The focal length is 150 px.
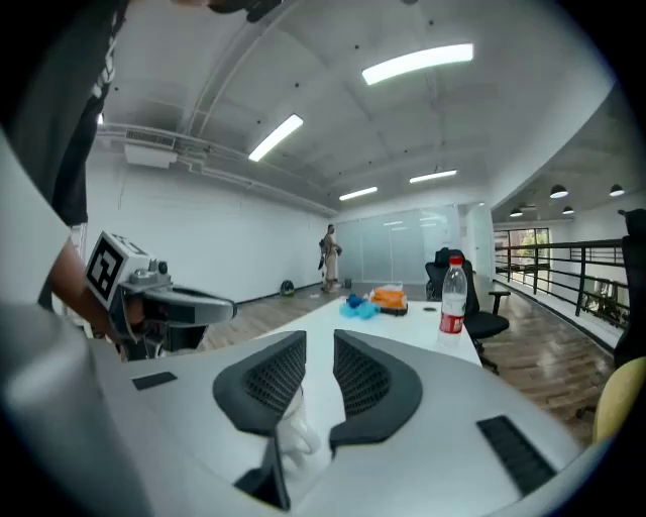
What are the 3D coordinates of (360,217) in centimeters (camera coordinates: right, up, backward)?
(153.9, 147.1, -561.8)

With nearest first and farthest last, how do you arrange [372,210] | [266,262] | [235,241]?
[235,241]
[266,262]
[372,210]

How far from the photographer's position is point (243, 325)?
7.122 ft

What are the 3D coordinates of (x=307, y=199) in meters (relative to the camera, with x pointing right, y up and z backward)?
(-0.410, 1.776, -4.601)

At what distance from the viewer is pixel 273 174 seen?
3944mm

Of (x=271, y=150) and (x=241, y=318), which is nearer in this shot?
(x=241, y=318)

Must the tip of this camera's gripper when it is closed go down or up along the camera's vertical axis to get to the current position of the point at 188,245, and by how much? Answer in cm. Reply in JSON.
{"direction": "up", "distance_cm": 26.3}

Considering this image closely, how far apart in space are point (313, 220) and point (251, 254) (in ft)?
9.011

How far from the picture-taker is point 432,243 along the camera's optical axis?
4109 millimetres

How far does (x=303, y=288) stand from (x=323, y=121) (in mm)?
4650

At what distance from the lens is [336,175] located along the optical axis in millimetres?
4988

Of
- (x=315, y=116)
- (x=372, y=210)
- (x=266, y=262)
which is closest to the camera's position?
(x=315, y=116)

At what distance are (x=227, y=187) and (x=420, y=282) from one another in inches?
239.56

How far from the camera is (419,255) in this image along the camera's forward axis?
14.251 ft

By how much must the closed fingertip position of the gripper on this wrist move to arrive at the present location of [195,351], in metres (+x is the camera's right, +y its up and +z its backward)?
(-1.440, -1.056, -1.189)

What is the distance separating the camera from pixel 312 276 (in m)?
5.383

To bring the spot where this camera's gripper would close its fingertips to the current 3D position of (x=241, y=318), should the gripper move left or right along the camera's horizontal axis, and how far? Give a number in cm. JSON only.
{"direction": "left", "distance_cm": 141.0}

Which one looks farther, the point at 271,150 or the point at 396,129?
the point at 271,150

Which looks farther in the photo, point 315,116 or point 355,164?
point 355,164

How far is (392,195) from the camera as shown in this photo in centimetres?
490.9

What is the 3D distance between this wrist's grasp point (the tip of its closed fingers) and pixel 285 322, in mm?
2528

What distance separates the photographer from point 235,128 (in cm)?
238.7

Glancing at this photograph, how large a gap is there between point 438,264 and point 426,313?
1212 mm

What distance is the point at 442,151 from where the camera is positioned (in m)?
3.064

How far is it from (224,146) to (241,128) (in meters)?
0.755

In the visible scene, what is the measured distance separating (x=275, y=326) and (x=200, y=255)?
2211 millimetres

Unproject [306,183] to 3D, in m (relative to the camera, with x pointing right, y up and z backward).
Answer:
(-0.489, 2.529, -4.988)
